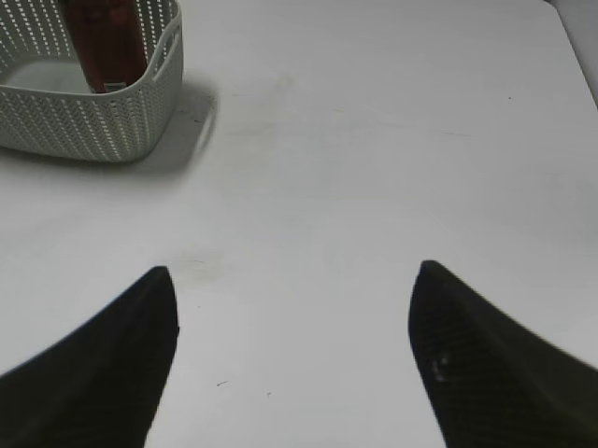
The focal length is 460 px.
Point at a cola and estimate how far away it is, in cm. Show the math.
Pixel: (108, 42)
Endpoints: (75, 48), (141, 34)
Span in pixels = sqrt((141 - 75)**2 + (48 - 34)**2) = 67 px
Physical span ~ 5.1 cm
Distance from the camera = focal length * physical span / span in pixels = 460 * 5.1 / 67 = 35.0 cm
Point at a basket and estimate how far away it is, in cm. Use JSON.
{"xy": [103, 126], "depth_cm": 35.4}
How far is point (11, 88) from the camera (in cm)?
31.5
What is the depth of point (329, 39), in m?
0.529
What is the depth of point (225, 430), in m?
0.288
